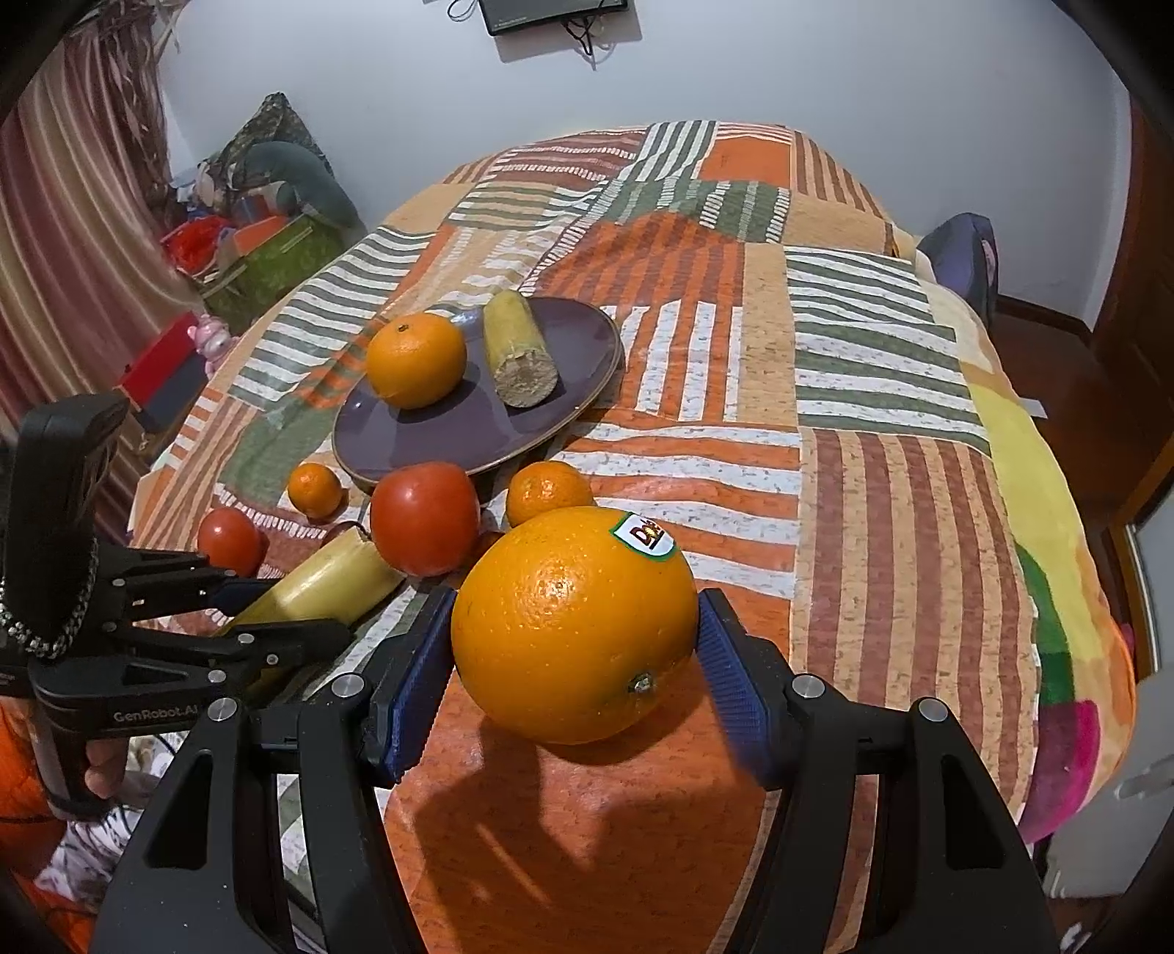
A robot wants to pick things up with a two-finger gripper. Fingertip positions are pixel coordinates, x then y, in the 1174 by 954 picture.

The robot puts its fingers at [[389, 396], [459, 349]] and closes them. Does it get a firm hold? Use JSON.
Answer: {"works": false, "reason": "too_narrow"}

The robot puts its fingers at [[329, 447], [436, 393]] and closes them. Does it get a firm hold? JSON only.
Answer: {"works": false, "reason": "slips"}

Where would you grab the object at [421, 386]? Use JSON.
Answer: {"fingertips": [[371, 407], [470, 332]]}

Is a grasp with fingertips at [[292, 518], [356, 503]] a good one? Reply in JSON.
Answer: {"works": true}

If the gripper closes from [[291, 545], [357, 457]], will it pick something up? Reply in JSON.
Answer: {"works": false, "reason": "blocked"}

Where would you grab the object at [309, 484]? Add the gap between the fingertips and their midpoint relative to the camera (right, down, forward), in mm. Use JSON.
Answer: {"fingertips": [[308, 539], [339, 464]], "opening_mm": 52, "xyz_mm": [-149, 8, 242]}

